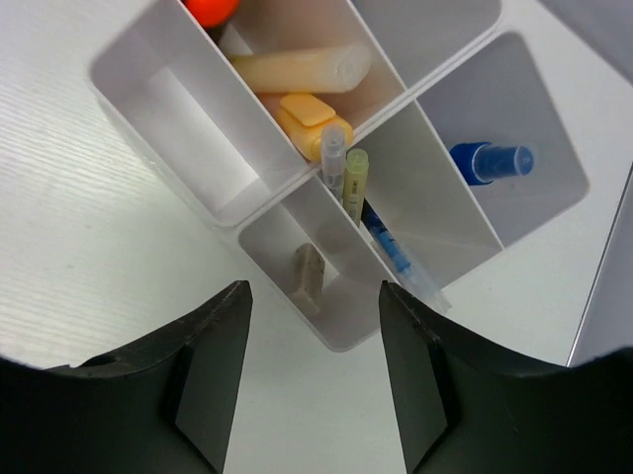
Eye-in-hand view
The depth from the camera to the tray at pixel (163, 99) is 23.5 cm.
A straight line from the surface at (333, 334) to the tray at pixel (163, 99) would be 17.4 cm long.
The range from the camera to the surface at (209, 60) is 17.4 cm.
